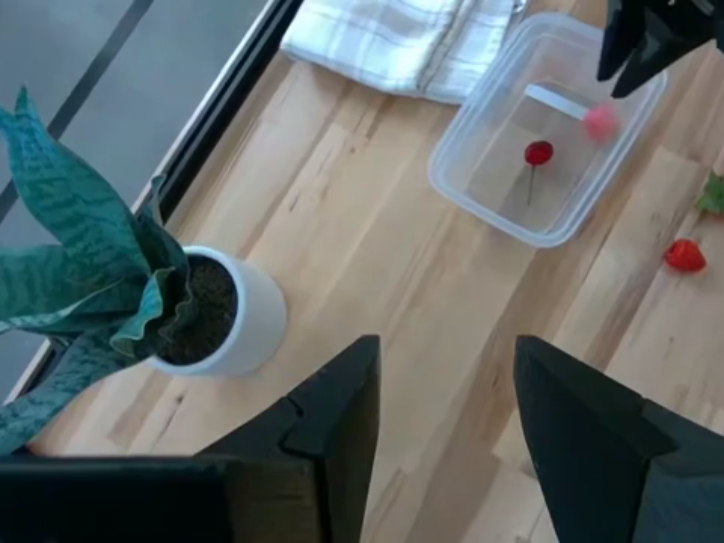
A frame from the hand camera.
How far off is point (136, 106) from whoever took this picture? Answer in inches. 65.6 inches or so.
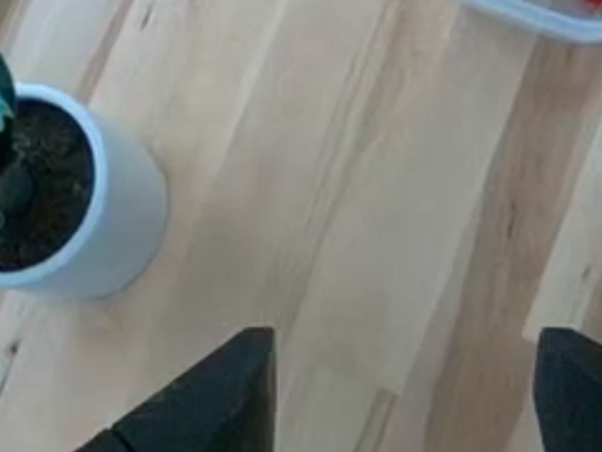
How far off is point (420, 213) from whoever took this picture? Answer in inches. 16.3 inches or so.
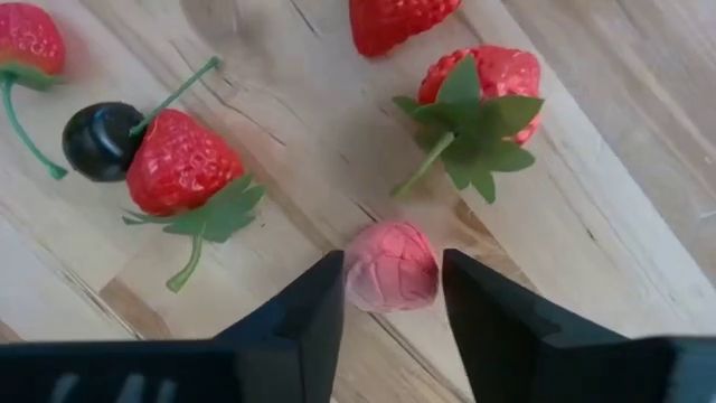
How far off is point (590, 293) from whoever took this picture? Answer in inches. 4.8 inches or so.
